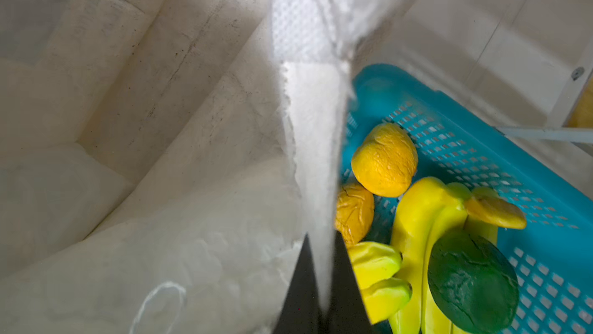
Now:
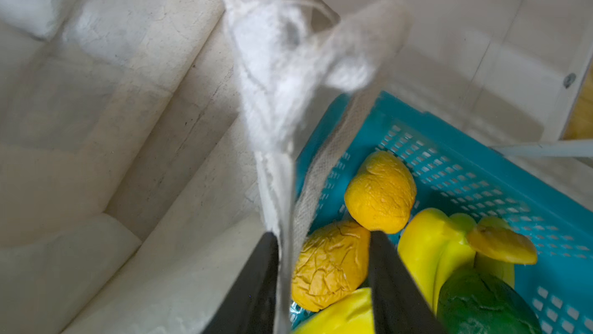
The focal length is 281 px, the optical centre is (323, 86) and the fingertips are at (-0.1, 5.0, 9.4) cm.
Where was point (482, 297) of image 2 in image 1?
[472, 253]
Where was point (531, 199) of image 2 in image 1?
[523, 174]
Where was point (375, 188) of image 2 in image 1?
[383, 156]
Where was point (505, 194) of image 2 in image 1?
[501, 168]
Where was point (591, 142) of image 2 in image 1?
[591, 131]
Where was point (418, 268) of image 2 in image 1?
[414, 227]
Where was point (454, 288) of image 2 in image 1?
[447, 245]
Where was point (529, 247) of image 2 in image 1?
[520, 215]
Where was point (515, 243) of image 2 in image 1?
[508, 211]
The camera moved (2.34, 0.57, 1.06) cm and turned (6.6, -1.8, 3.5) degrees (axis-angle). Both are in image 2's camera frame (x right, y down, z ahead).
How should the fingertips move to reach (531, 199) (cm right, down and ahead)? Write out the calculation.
In image 1: (523, 174)
Lens distortion: small
Without the rotation = (523, 174) rotated by (-6.6, 1.8, -3.5) degrees = (552, 200)
Disparity in x = 552 - 531 = 21 px
Pixels from centre = 552 - 323 = 229 px
Depth = (focal length * move right - pixels from centre * move ahead) / disparity = (281 * 2.34 - 229 * 1.06) / 21 = (657.54 - 242.74) / 21 = 414.8 / 21 = 19.8 cm
Right of the camera ~ 14.6 cm
Down from the camera ~ 7.5 cm
From the fingertips = (right, down, depth) - fingertips = (14.6, 7.5, 19.8) - (-0.1, 5.0, 9.4) = (14.7, 2.5, 10.4) cm
Between the fingers? no
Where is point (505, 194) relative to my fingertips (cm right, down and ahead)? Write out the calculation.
In image 1: (501, 168)
Lens distortion: small
Without the rotation = (501, 168) rotated by (-6.6, 1.8, -3.5) degrees = (527, 194)
Disparity in x = 527 - 505 = 22 px
Pixels from centre = 527 - 323 = 204 px
Depth = (focal length * move right - pixels from centre * move ahead) / disparity = (281 * 2.34 - 204 * 1.06) / 22 = (657.54 - 216.24) / 22 = 441.3 / 22 = 20.1 cm
Right of the camera ~ 13.0 cm
Down from the camera ~ 7.2 cm
From the fingertips = (right, down, depth) - fingertips = (13.0, 7.2, 20.1) - (-0.1, 5.0, 9.4) = (13.1, 2.2, 10.7) cm
Between the fingers? no
